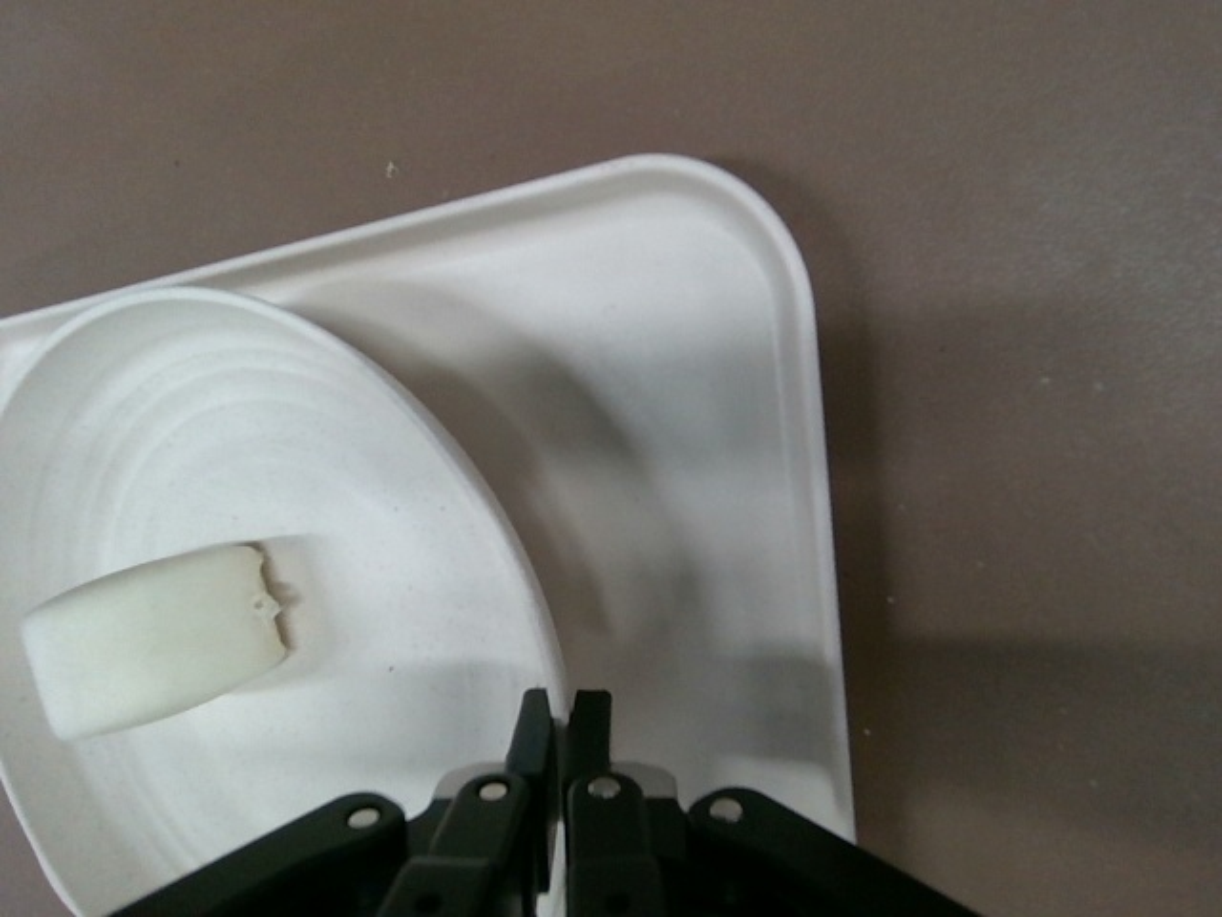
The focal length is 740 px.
Q: For the tray and the plate, which is farther from the camera?
1: the tray
2: the plate
A: 2: the plate
Q: how far away is the bun from the camera in this shot
1: 1.7cm
2: 17.2cm
3: 3.7cm
4: 8.0cm
A: 2: 17.2cm
Q: Do you know how wide the bun is?
1: 1.7cm
2: 3.6cm
A: 2: 3.6cm
